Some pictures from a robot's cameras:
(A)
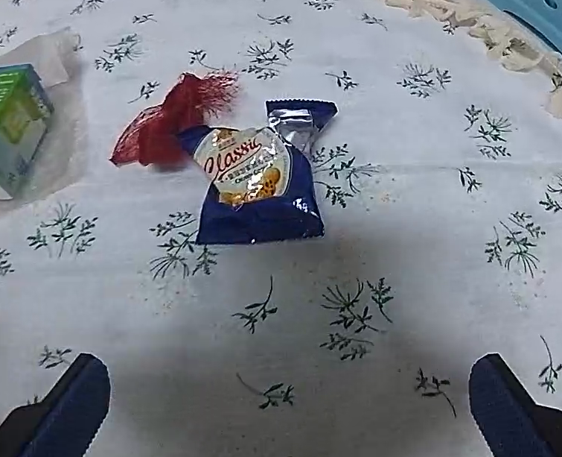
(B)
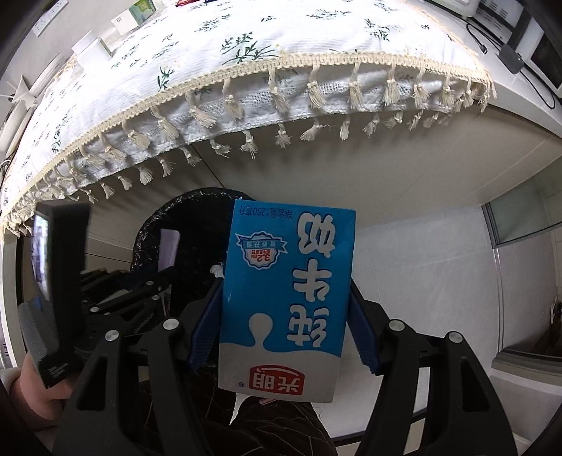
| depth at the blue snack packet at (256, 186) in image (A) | 24 centimetres |
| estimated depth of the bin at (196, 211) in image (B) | 35 centimetres |
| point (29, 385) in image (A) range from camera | 21 centimetres |
